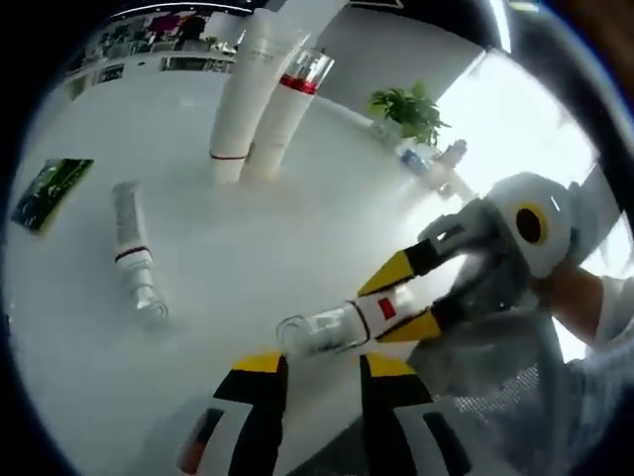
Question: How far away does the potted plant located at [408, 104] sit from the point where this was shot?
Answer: 70.3cm.

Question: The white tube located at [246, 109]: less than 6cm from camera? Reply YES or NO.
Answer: NO.

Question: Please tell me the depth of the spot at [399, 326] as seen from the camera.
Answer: 13.9cm.

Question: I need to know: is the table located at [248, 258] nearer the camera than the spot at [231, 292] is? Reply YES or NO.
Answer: NO.

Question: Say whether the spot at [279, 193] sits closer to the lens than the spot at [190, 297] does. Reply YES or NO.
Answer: NO.

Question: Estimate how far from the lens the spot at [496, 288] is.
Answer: 12.1cm.

